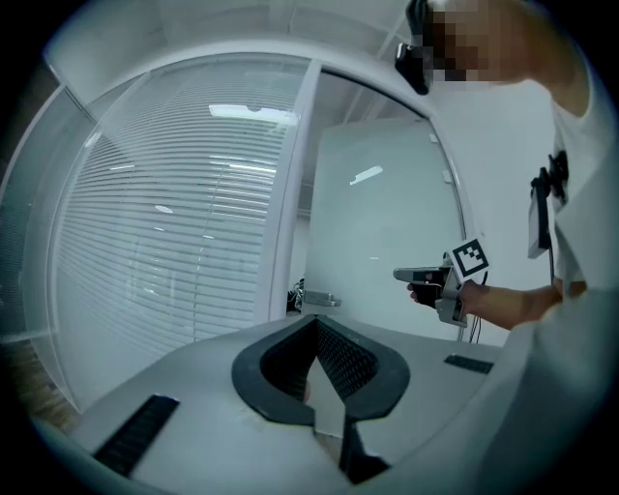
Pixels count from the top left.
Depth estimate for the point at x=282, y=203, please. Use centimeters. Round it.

33cm.

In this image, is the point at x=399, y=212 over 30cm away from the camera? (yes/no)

Yes.

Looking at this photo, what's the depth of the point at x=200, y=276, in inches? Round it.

11in.

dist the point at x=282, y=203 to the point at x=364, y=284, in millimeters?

514mm.

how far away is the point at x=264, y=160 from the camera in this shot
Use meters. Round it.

0.35m.

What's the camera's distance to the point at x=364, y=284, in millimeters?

633mm.

